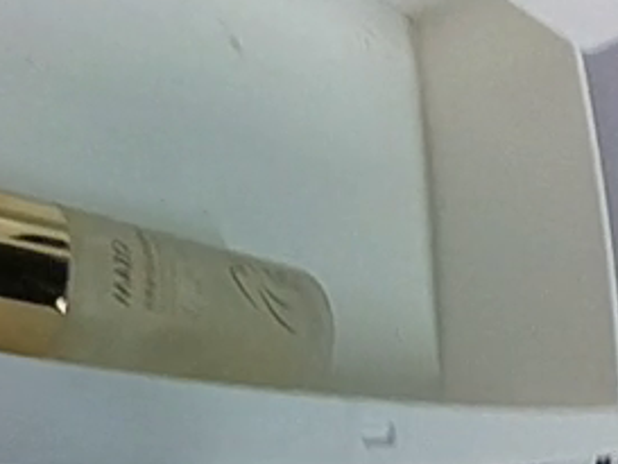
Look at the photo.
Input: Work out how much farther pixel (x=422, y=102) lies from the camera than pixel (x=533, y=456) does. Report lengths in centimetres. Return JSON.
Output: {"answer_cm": 11.0}
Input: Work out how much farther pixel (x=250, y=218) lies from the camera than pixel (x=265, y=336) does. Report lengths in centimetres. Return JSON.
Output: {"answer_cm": 4.7}
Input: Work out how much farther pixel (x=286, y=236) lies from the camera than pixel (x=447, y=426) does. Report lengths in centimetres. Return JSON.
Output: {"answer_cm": 7.0}
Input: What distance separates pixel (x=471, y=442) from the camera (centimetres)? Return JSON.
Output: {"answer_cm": 16.0}
